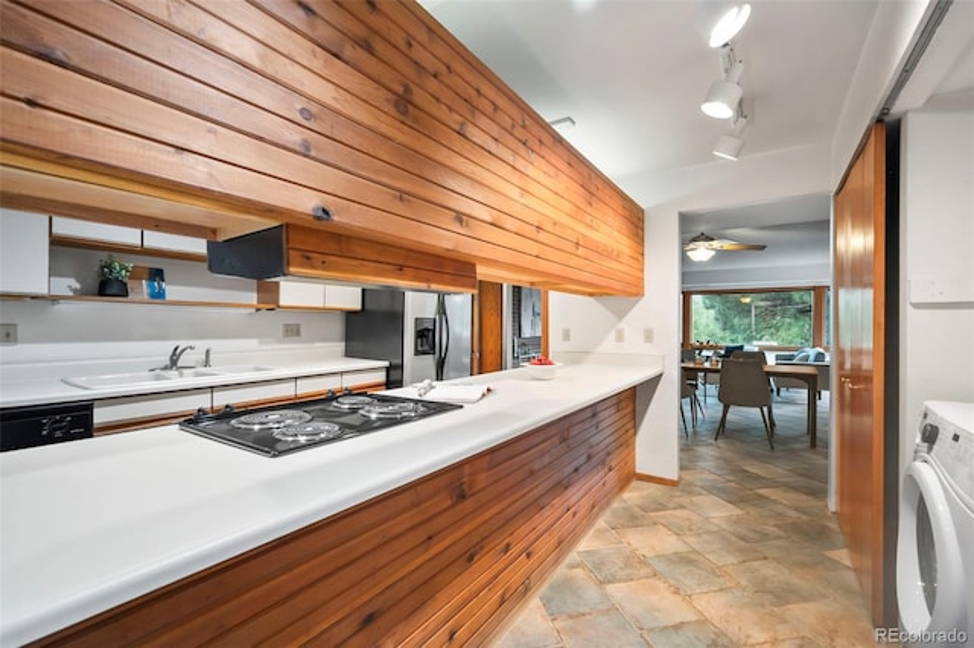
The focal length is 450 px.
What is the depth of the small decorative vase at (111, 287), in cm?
264.1
